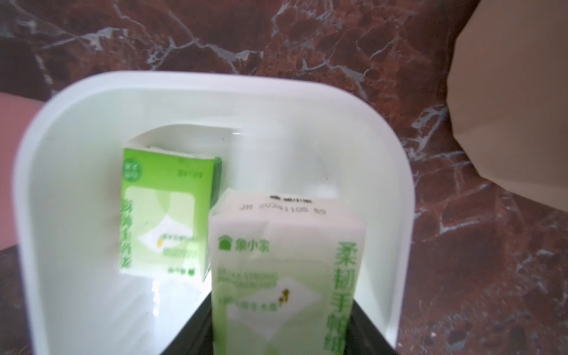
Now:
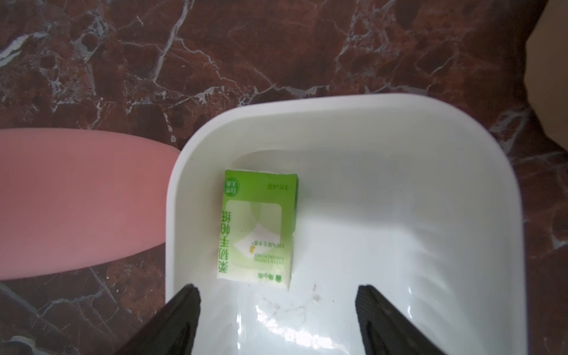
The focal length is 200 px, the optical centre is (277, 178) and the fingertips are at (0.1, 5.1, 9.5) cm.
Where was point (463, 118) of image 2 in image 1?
[376, 120]
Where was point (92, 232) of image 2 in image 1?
out of view
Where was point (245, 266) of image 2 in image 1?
[152, 261]
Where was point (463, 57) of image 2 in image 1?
[401, 43]
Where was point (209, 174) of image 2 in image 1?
[98, 154]
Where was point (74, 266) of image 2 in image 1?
out of view
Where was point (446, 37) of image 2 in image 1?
[390, 17]
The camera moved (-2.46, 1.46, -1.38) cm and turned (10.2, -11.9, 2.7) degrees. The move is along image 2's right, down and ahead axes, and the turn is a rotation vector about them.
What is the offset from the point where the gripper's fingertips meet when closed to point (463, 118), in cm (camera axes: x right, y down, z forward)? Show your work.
In image 1: (376, 120)
Lens distortion: small
Corrected for the turn = (376, 120) rotated by (-10.2, 11.9, -2.7) degrees = (427, 146)
Shift in x = 427 - 463 = -36 px
Pixels from centre = 427 - 277 = 150 px
Depth = (focal length × move right - pixels from centre × move ahead) / shift = (200 × (-2.46) - 150 × (-1.38)) / (-36) = (-492 - (-207)) / (-36) = -285 / (-36) = 7.9 cm
Right of the camera ≈ 7.4 cm
Down from the camera ≈ -2.2 cm
From the fingertips = (right, down, depth) - fingertips = (7.4, -2.2, 7.9) - (0.1, 5.1, 9.5) = (7.3, -7.3, -1.6) cm
Would closing now pinch that exact spot? no
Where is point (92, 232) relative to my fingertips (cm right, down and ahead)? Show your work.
In image 1: out of view, so can't triangulate
Depth ≈ 9.6 cm
Right of the camera ≈ -8.9 cm
Down from the camera ≈ 2.4 cm
From the fingertips = (right, down, depth) - fingertips = (-8.9, 2.4, 9.6) - (0.1, 5.1, 9.5) = (-9.0, -2.7, 0.1) cm
Would closing now pinch that exact spot? no
